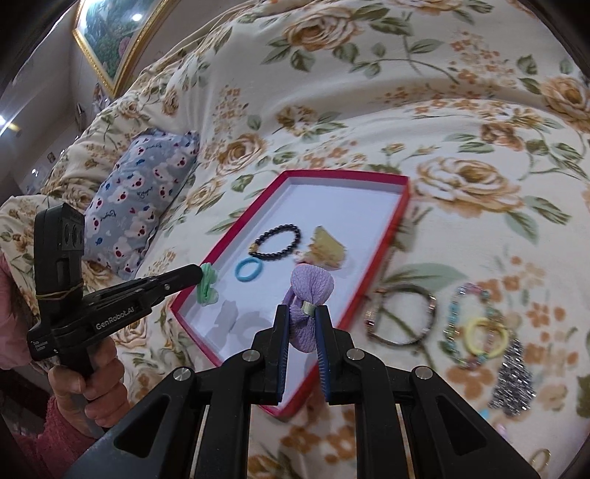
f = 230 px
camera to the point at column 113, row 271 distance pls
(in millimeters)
532 millimeters
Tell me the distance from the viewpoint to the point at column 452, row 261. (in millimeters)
178 millimeters
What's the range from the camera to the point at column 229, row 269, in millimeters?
307 millimeters
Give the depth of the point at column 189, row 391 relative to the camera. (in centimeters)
5.6 centimeters
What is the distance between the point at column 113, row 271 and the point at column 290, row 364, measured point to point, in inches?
26.4 inches
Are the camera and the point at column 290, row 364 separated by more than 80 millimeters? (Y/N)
Y
